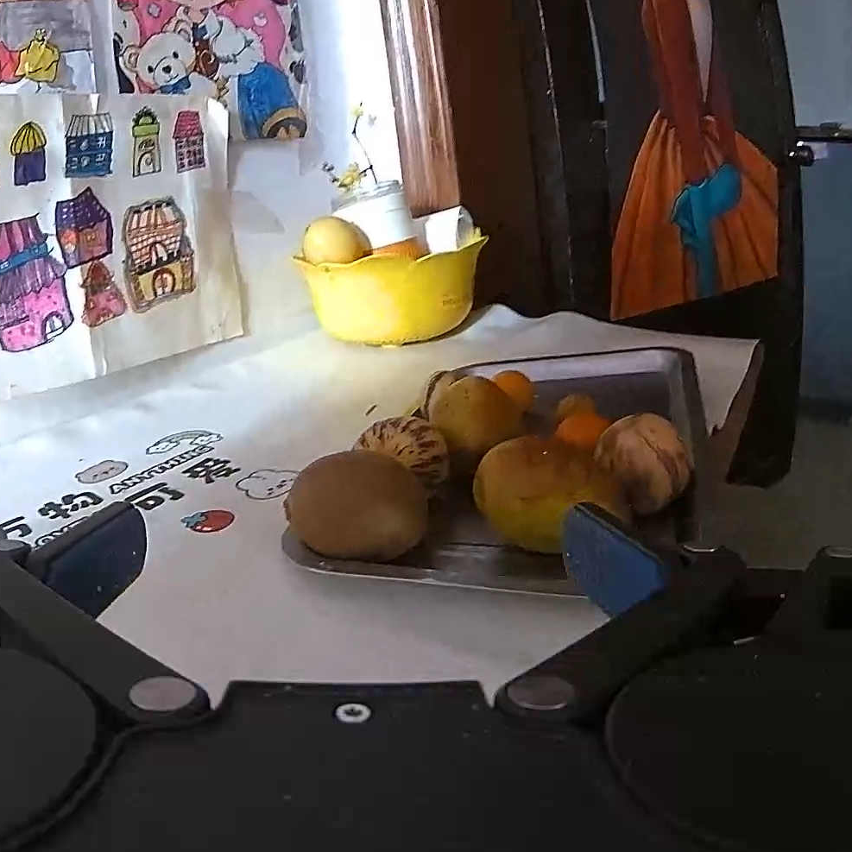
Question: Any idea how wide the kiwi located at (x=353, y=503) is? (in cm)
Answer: 6.6 cm

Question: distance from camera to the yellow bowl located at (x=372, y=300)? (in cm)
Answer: 61.9 cm

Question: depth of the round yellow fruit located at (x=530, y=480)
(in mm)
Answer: 258 mm

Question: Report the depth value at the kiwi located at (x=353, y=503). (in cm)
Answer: 28.3 cm

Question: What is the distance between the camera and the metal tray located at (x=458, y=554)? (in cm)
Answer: 27.7 cm

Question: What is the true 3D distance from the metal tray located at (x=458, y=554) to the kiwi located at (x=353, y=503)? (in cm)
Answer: 5.3 cm

